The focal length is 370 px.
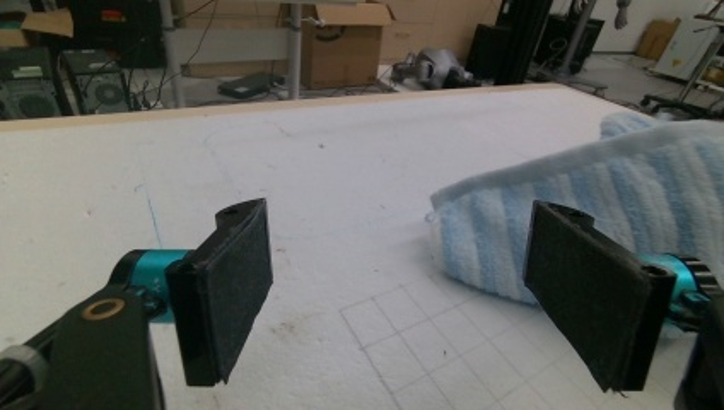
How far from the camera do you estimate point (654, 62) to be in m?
3.774

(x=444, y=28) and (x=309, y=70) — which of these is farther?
(x=444, y=28)

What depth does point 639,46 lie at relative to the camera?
13.300ft

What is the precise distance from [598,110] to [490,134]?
259 millimetres

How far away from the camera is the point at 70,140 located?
0.295m

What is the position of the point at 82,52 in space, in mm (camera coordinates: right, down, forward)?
(-1071, -586, 1409)

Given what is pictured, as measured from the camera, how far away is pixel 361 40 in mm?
2359

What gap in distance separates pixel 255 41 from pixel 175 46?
14.57 inches

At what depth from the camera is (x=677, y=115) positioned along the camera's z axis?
2874mm

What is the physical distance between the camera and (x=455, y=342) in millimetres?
181

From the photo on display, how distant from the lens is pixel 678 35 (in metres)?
3.306

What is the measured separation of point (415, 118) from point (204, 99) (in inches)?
77.92

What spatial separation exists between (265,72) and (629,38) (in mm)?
3960

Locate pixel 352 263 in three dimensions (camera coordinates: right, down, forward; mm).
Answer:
(-6, 35, 218)

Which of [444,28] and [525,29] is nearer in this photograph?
[525,29]

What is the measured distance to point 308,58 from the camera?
231.3 cm

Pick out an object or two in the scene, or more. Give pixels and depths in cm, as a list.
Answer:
- towel (598, 187): 19.3 cm

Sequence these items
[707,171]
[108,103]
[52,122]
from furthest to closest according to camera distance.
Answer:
1. [108,103]
2. [52,122]
3. [707,171]
